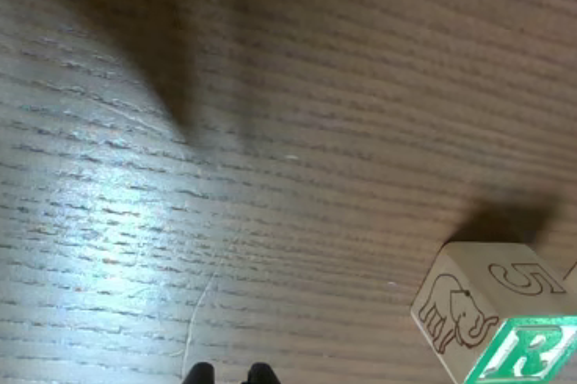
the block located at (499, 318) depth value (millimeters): 127
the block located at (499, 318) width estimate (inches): 2
